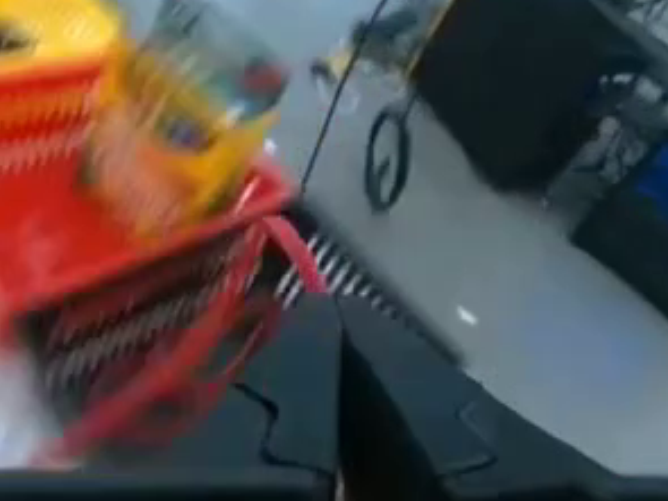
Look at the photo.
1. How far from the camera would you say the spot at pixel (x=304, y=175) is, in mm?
2090 millimetres
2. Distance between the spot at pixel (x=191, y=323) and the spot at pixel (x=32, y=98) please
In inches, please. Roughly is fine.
5 inches
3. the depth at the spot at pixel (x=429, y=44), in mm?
2552 millimetres
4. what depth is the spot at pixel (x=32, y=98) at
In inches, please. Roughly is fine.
13 inches
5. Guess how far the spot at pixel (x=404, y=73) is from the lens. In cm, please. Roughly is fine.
273 centimetres
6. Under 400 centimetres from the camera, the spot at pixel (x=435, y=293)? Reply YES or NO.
YES
